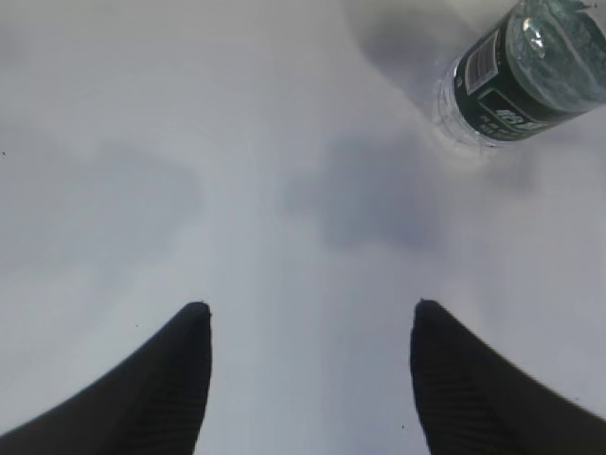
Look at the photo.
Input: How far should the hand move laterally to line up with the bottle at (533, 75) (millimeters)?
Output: 93 right
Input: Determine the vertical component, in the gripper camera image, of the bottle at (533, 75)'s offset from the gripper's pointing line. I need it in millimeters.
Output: 56 up
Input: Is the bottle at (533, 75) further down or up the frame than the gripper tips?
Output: up
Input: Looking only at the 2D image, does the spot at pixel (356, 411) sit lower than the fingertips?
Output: yes
